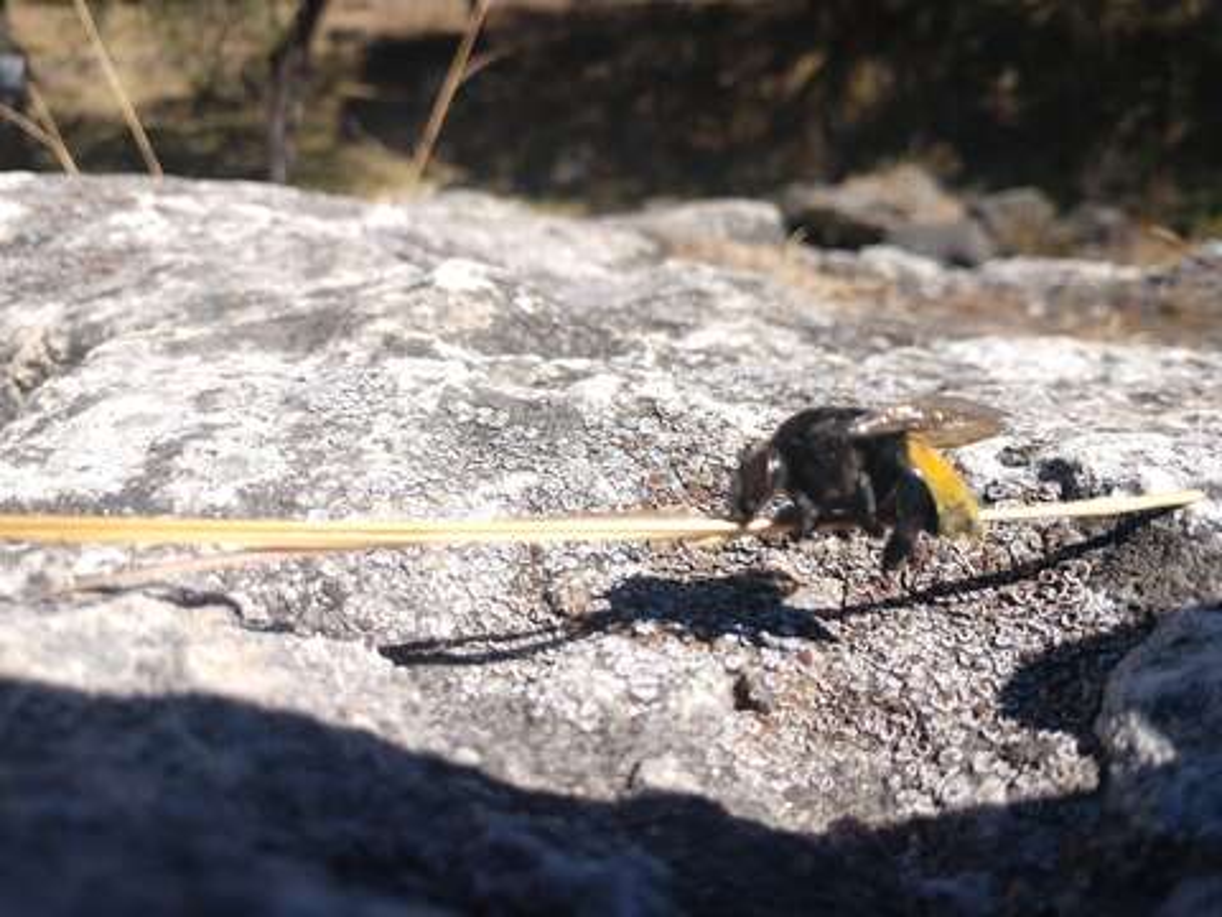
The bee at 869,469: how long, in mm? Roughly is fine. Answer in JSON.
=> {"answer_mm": 22}
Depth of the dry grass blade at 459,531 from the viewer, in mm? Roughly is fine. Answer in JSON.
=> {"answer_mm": 176}
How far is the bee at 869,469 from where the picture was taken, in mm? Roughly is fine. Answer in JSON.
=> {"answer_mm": 174}
